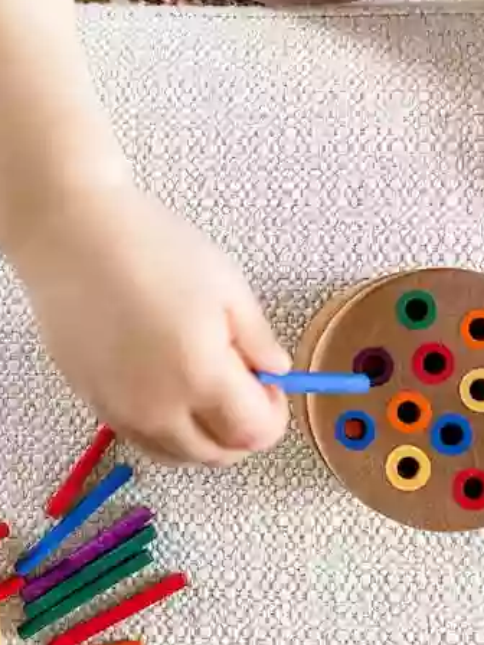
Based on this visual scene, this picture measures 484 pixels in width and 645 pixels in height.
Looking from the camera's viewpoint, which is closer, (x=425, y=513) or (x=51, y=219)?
(x=51, y=219)

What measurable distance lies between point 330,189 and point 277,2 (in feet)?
0.64

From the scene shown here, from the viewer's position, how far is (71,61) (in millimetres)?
358

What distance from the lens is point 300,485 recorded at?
0.46m

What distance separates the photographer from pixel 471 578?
461mm

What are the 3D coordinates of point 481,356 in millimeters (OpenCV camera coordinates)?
(83, 12, 444)

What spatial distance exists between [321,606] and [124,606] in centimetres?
7

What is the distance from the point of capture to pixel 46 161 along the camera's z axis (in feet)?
1.13

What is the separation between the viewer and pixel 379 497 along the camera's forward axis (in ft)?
1.45

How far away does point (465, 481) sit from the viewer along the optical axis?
44 cm

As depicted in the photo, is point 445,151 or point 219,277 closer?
point 219,277

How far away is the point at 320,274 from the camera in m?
0.47

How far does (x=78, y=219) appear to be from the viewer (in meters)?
0.34

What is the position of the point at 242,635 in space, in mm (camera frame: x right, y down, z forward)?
(0, 110, 455)

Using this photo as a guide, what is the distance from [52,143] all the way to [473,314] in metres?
0.17

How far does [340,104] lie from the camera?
0.48 metres

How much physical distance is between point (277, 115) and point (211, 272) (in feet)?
0.49

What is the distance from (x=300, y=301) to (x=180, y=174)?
0.22 feet

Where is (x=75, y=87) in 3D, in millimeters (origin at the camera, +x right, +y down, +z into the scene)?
(-47, -67, 355)

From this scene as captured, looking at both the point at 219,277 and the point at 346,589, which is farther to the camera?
the point at 346,589

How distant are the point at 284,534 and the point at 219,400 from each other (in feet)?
0.40
